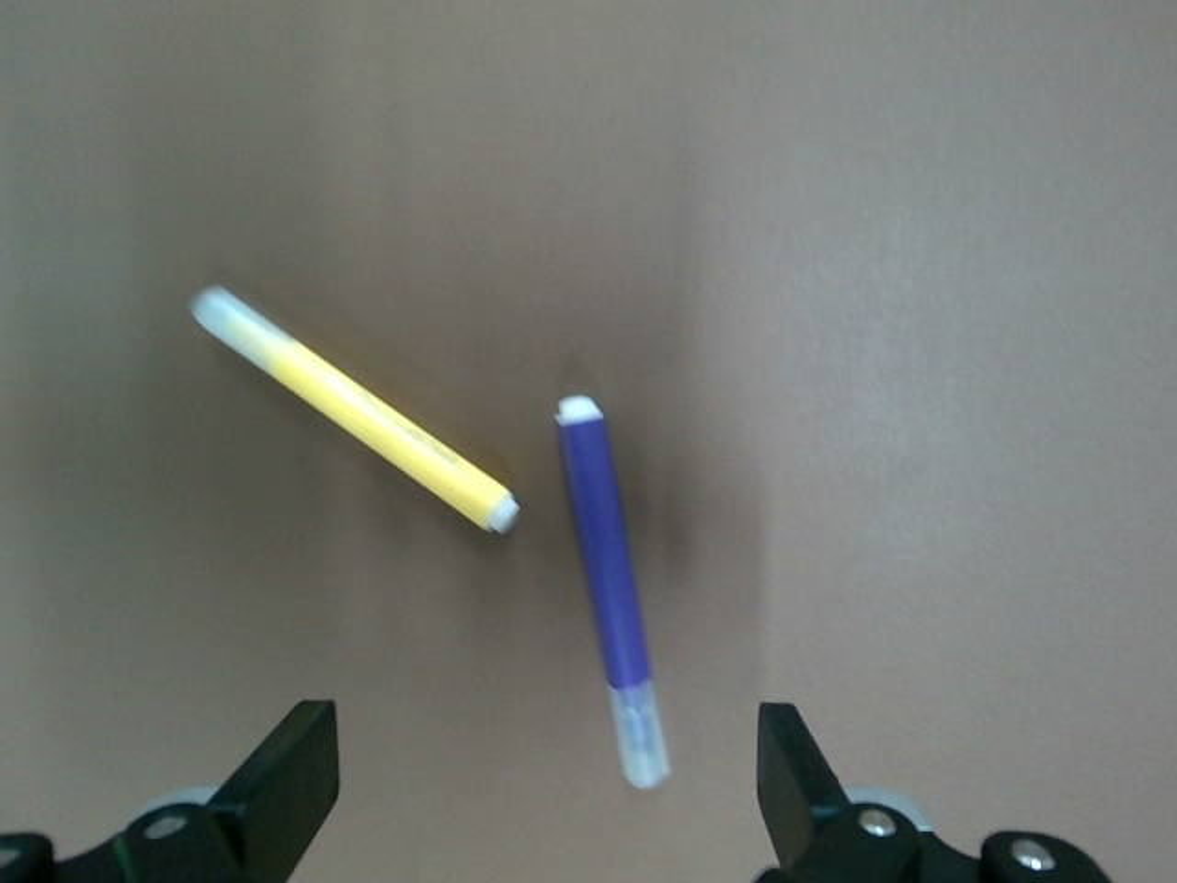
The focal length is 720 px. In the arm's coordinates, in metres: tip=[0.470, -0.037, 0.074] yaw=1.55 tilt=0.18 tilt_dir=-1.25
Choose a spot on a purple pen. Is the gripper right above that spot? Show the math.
Purple pen: pixel (605, 574)
Spot straight below the gripper: (601, 602)
Error right in the picture ≈ 0.001 m
Error up in the picture ≈ 0.009 m
Picture right, in the arm's axes = (cos(yaw), sin(yaw)) = (cos(1.55), sin(1.55)) = (0.021, 1.000)
Picture up, in the arm's axes = (-sin(yaw), cos(yaw)) = (-1.000, 0.021)
Move = error right * picture right + error up * picture up = 0.001 * (0.021, 1.000) + 0.009 * (-1.000, 0.021) = (-0.009, 0.001) m
Target = tip + move = (0.470, -0.037) + (-0.009, 0.001) = (0.461, -0.036) m
Distance to move = sqrt((-0.009)^2 + 0.001^2) = 0.009 m
Lined up (within 0.02 m)? 0.009 < 0.02, so yes
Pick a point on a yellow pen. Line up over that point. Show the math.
Yellow pen: pixel (355, 409)
Spot straight below the gripper: (601, 602)
Error right in the picture ≈ -0.083 m
Error up in the picture ≈ 0.064 m
Picture right, in the arm's axes = (cos(yaw), sin(yaw)) = (cos(1.55), sin(1.55)) = (0.021, 1.000)
Picture up, in the arm's axes = (-sin(yaw), cos(yaw)) = (-1.000, 0.021)
Move = error right * picture right + error up * picture up = -0.083 * (0.021, 1.000) + 0.064 * (-1.000, 0.021) = (-0.066, -0.082) m
Target = tip + move = (0.470, -0.037) + (-0.066, -0.082) = (0.404, -0.119) m
Distance to move = sqrt((-0.066)^2 + (-0.082)^2) = 0.105 m
Already lined up (within 0.02 m)? 0.105 >= 0.02, so no
